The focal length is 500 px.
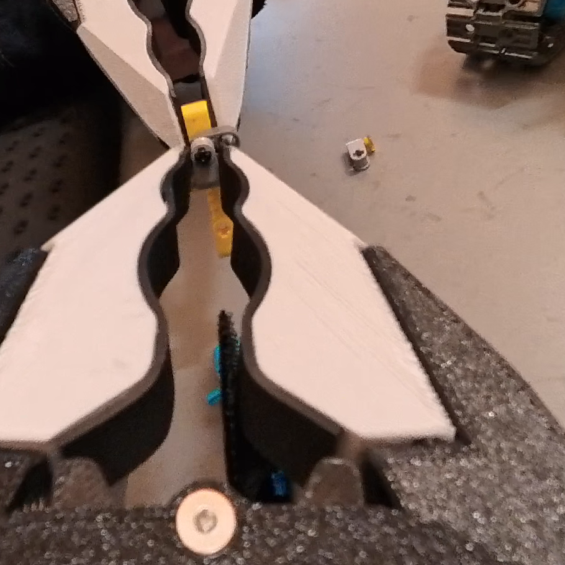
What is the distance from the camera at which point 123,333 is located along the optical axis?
0.253 feet

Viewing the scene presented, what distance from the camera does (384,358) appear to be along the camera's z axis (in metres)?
0.079

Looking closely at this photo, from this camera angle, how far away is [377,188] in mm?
226

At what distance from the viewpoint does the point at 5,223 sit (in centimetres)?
26.9

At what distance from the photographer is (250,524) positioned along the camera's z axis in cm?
5.6

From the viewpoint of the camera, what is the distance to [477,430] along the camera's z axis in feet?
0.237

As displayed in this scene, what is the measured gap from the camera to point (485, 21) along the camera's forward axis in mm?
209

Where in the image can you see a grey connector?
(203,154)

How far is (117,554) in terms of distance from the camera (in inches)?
2.05
